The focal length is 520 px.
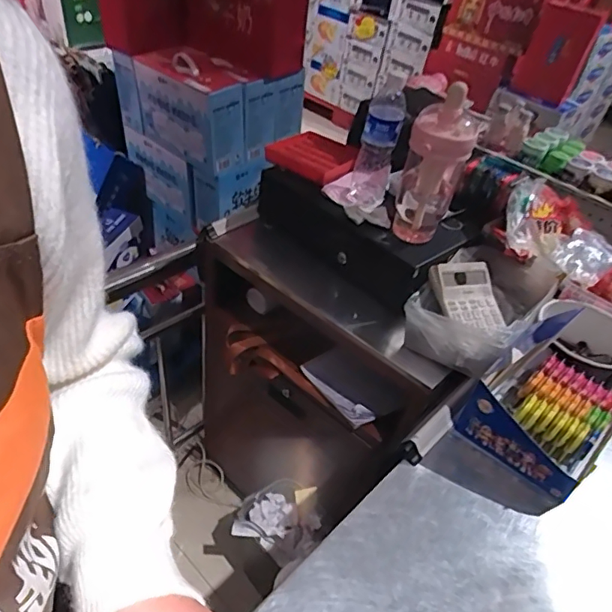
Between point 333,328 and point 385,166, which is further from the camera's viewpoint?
point 385,166

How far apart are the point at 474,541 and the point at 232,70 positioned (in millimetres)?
1297

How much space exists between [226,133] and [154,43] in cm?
42.3

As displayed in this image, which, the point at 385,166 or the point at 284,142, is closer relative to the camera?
the point at 385,166

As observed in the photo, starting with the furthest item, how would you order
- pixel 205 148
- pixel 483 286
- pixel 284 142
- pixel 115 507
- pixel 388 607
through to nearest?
pixel 205 148 → pixel 284 142 → pixel 483 286 → pixel 388 607 → pixel 115 507

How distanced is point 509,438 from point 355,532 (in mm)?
260

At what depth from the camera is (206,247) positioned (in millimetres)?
1113

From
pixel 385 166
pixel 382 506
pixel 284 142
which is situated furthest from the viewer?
pixel 284 142

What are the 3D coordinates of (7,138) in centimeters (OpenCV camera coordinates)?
(-11.9, -6.6, 20.6)

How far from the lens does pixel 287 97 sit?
149.0cm

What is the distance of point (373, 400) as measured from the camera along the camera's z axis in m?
1.016

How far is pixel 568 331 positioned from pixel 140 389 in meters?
0.778

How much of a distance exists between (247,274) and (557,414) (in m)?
0.610

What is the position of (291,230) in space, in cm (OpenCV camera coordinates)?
(-3.3, -15.6, 111.3)

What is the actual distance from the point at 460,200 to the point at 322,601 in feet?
2.836

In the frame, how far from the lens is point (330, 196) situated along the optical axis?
3.465 ft

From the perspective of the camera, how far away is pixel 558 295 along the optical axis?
94.2 centimetres

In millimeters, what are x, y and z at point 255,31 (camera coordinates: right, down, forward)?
(-129, -671, 1343)

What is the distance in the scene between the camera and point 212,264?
1132mm

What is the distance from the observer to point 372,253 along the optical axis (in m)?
0.953

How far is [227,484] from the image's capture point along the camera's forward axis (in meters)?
1.569

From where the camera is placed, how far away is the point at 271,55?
1.323 m

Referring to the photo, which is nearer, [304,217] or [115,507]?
[115,507]
